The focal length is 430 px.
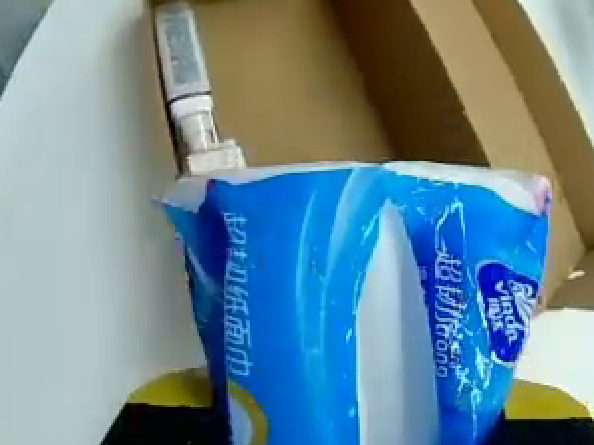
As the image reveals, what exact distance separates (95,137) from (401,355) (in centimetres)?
25.4

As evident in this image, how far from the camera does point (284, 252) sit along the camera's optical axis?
74 millimetres

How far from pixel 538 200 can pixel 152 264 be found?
0.724 feet

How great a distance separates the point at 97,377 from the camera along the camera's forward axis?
22.6 centimetres

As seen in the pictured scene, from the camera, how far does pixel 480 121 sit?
8.68 inches

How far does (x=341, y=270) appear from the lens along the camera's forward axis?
74 millimetres

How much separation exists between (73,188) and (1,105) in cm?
9.5

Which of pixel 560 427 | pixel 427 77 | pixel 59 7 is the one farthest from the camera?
pixel 59 7

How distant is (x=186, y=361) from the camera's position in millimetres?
239

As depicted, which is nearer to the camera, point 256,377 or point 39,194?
point 256,377

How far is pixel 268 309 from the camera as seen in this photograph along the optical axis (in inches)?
2.89

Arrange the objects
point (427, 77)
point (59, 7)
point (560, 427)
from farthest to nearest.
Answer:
1. point (59, 7)
2. point (427, 77)
3. point (560, 427)

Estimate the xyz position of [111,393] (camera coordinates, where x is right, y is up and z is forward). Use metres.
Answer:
(-0.113, -0.104, 0.225)

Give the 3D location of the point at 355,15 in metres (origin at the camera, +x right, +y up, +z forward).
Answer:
(0.040, 0.153, 0.287)

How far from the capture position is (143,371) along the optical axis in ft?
0.764

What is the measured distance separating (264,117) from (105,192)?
0.117 m

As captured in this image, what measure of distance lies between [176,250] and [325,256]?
0.197 meters

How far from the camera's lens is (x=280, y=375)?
72 millimetres

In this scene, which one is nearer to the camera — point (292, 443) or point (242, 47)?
point (292, 443)

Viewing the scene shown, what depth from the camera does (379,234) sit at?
76mm

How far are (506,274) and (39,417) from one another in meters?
0.269

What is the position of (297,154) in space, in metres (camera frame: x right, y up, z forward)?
(0.000, 0.045, 0.280)

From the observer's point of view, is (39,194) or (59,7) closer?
(39,194)
